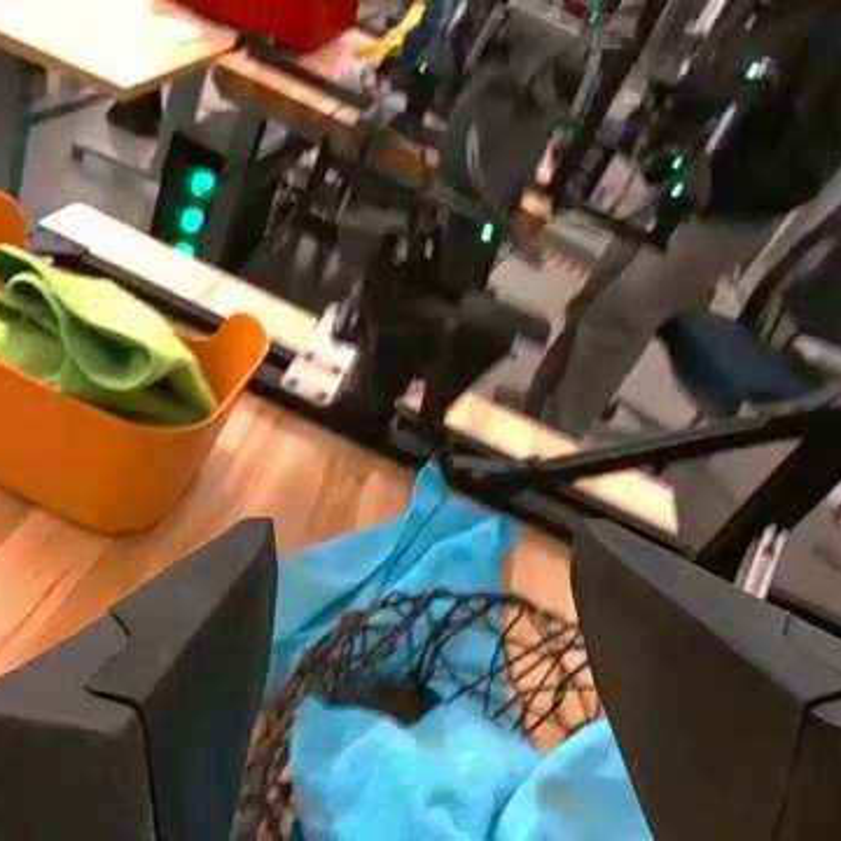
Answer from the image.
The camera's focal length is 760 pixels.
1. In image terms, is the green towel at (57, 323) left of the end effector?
yes
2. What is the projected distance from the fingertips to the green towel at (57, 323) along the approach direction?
35.1 centimeters
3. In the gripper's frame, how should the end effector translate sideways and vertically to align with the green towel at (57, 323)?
left 19.7 centimeters and down 4.1 centimeters
